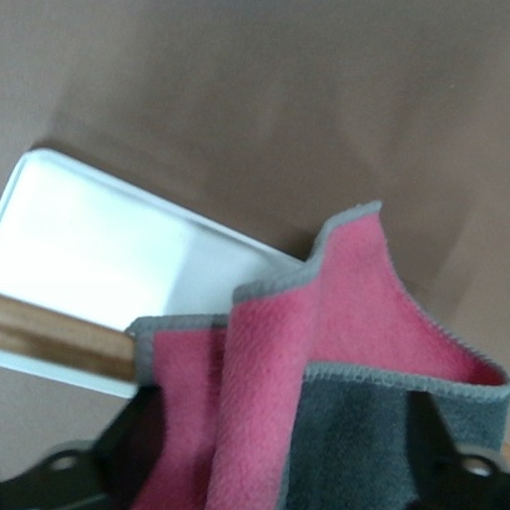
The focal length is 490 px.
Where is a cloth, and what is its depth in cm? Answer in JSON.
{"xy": [337, 347], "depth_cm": 18.8}
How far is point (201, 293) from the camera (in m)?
0.248
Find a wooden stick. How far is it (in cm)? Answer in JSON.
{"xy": [13, 323], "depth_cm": 13.1}
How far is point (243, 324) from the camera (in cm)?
13.1
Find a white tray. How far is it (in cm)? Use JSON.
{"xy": [100, 235], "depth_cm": 22.3}
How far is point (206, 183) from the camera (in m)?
0.235
